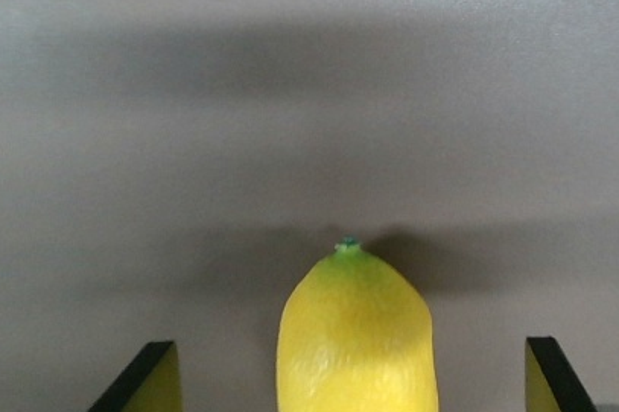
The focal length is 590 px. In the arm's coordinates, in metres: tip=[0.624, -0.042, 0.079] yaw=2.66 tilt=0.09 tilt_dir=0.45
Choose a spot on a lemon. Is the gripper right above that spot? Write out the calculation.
Lemon: pixel (356, 367)
Spot straight below the gripper: (369, 274)
Error right in the image ≈ -0.003 m
Error up in the image ≈ -0.022 m
Image right, in the arm's axes = (cos(yaw), sin(yaw)) = (cos(2.66), sin(2.66)) = (-0.886, 0.463)
Image up, in the arm's axes = (-sin(yaw), cos(yaw)) = (-0.463, -0.886)
Move = error right * image right + error up * image up = -0.003 * (-0.886, 0.463) + (-0.022) * (-0.463, -0.886) = (0.013, 0.018) m
Target = tip + move = (0.624, -0.042) + (0.013, 0.018) = (0.637, -0.024) m
Length of the move = sqrt(0.013^2 + 0.018^2) = 0.022 m
Lined up (within 0.02 m)? 0.022 >= 0.02, so no
